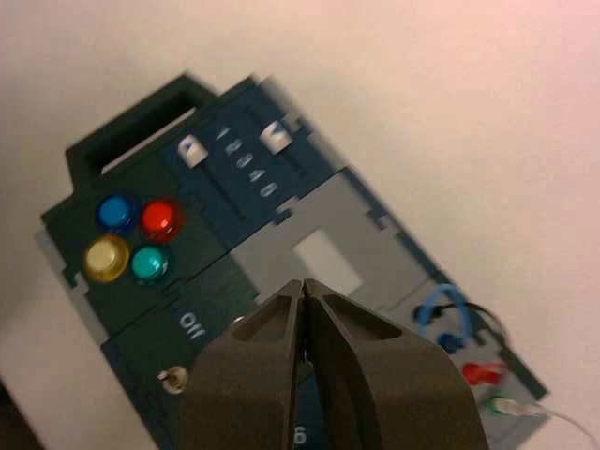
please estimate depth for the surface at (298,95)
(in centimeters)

41.5 cm

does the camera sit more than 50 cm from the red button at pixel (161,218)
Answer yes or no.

no

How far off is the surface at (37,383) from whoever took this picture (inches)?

13.2 in

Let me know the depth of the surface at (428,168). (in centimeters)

39.2 cm

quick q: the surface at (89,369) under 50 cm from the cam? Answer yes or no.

yes

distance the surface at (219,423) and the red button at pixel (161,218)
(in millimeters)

229 mm

